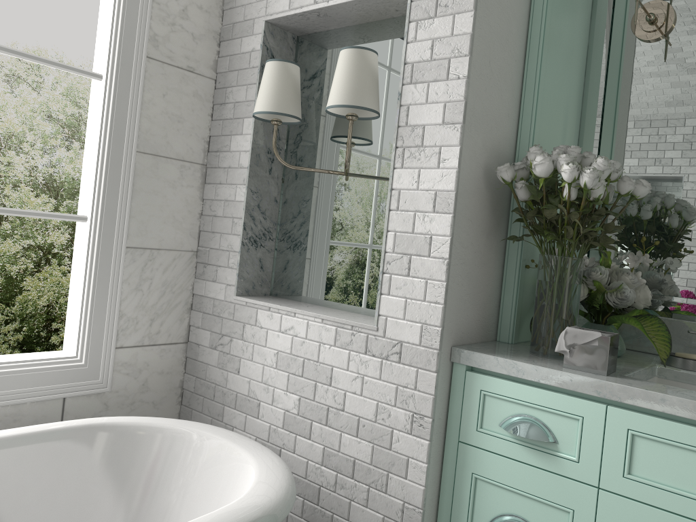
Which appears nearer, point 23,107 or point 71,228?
point 23,107

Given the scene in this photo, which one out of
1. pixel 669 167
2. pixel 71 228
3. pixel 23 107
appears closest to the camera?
pixel 669 167

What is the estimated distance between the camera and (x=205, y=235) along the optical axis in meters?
2.51

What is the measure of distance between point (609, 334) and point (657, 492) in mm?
409

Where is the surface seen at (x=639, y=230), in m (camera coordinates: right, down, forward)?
(1.05, -0.02, 2.18)

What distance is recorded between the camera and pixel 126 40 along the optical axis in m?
2.23

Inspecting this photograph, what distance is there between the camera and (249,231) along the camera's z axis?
2.39 meters

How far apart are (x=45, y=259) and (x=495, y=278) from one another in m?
6.46

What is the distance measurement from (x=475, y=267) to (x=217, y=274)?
3.56 ft

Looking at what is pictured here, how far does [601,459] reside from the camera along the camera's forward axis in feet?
5.03

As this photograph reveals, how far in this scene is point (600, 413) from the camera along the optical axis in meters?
1.54

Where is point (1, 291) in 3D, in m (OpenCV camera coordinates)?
(-3.87, 0.63, 6.71)

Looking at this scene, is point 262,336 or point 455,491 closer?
point 455,491

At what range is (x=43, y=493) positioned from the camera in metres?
1.80

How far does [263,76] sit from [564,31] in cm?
109

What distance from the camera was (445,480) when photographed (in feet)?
5.93

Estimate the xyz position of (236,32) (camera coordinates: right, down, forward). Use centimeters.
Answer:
(-46, -83, 248)

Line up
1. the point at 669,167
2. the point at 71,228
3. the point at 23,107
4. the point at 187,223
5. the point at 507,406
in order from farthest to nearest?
the point at 71,228, the point at 23,107, the point at 187,223, the point at 669,167, the point at 507,406

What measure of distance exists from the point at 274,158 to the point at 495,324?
1.09 metres

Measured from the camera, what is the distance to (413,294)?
1832 millimetres

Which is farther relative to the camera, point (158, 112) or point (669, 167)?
point (158, 112)

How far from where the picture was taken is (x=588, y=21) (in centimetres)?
231

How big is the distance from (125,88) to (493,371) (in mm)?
1640
